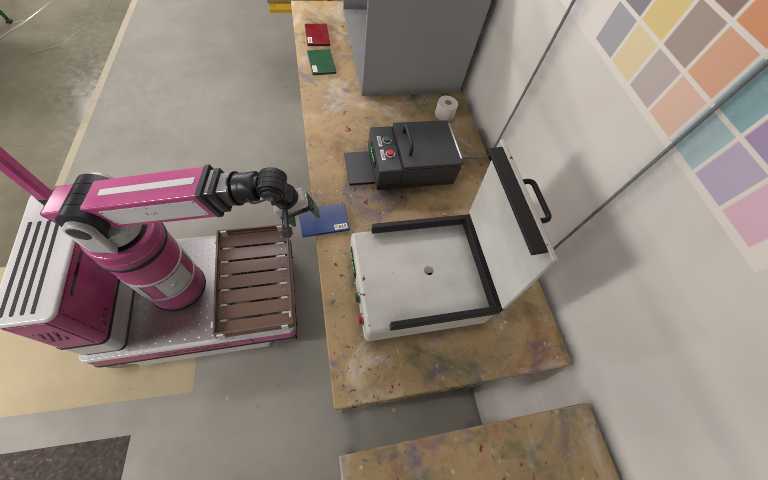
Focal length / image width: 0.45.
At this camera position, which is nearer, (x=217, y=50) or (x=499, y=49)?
(x=499, y=49)

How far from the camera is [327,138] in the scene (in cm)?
131.3

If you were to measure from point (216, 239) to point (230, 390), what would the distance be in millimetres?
710

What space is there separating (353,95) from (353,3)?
58.5 cm

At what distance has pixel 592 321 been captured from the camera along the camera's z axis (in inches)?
36.76

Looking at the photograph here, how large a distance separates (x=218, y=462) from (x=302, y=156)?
1.742 meters

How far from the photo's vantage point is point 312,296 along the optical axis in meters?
1.928

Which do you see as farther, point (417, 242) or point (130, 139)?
point (130, 139)

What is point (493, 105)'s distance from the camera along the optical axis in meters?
1.305

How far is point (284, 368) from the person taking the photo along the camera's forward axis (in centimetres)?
173.9

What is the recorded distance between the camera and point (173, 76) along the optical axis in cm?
260.5

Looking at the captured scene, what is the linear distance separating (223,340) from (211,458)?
0.510m

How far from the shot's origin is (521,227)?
0.686 meters

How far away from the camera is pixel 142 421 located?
1.571 meters

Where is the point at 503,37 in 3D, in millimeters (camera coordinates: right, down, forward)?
(400, -678, 1196)

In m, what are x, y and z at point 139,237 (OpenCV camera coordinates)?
(-0.781, -0.008, 1.141)

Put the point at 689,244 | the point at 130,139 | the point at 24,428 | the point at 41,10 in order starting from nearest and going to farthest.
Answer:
the point at 689,244 → the point at 24,428 → the point at 130,139 → the point at 41,10

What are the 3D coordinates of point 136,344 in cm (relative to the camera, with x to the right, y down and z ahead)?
(-103.0, 43.5, 148.6)

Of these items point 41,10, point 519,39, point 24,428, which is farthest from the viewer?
point 41,10

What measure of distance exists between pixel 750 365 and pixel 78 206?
4.956 ft

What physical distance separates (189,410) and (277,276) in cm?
70.9

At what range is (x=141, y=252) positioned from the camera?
1.143 m
